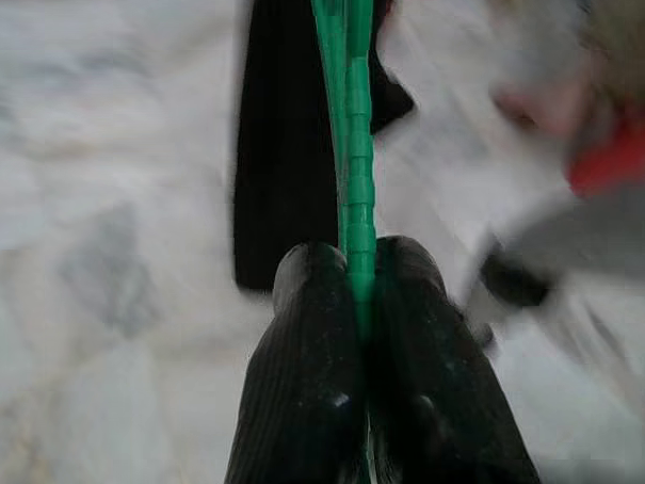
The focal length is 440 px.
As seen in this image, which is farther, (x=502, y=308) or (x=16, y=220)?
(x=16, y=220)

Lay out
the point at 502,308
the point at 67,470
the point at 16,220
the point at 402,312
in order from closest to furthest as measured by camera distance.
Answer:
1. the point at 402,312
2. the point at 502,308
3. the point at 67,470
4. the point at 16,220

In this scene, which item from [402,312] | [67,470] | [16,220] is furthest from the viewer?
[16,220]

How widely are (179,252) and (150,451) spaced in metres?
0.339

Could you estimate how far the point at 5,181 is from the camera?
31.80 inches

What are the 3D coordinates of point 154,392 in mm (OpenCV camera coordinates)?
(-284, 255, 725)

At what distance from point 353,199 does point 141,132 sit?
2.905ft

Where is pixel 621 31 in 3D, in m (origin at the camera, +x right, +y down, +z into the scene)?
(0.564, -0.398, 0.802)

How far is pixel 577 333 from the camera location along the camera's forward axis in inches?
34.43

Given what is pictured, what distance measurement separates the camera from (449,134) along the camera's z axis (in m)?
0.976

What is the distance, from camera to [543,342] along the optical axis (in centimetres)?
85.7

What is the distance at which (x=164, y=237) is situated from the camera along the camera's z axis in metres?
0.811

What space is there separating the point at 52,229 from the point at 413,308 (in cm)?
89.4

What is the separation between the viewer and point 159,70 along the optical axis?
90.4 cm

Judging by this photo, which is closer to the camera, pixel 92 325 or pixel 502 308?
pixel 502 308

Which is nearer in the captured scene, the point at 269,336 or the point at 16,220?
the point at 269,336

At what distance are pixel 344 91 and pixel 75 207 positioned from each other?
0.863 m

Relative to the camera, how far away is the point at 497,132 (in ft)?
3.282

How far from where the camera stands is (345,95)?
0.087m

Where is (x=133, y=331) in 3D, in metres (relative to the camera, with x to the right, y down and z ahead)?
(-0.332, 0.157, 0.756)

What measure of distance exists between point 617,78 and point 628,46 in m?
0.058

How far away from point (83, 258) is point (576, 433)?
38.47 inches

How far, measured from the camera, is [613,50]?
2.693 ft
